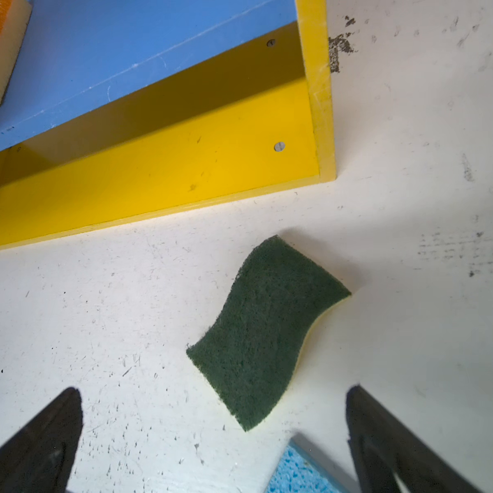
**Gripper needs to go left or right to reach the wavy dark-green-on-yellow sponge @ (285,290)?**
right

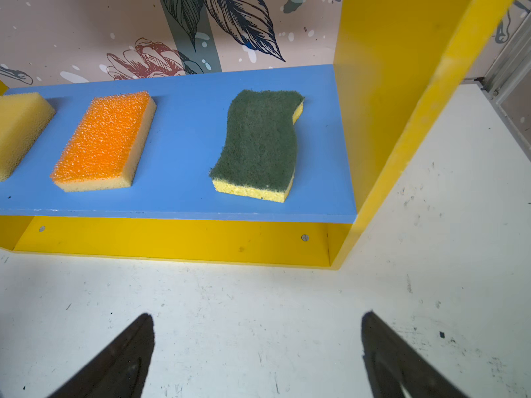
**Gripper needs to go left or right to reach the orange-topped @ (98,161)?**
left

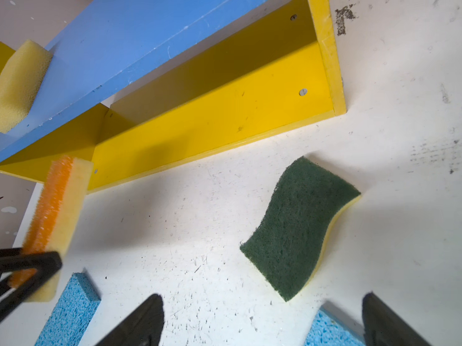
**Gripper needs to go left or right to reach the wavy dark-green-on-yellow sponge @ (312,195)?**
right

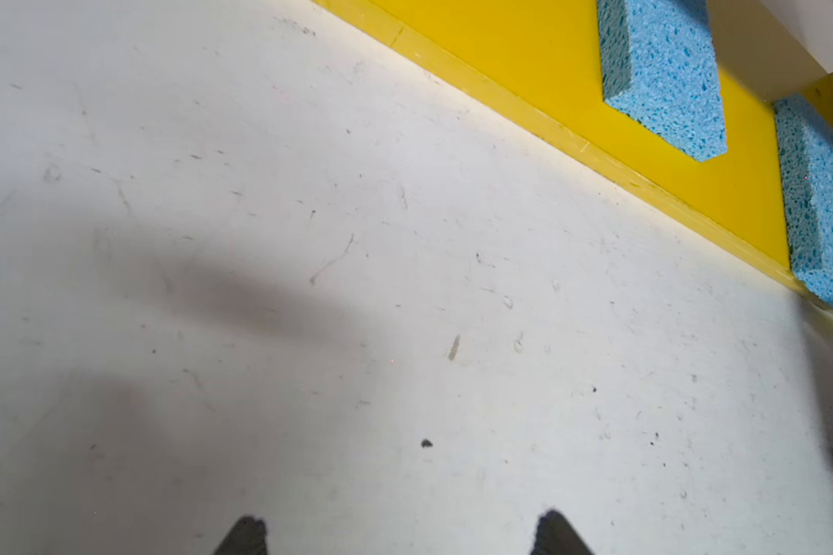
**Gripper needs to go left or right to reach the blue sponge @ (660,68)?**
right

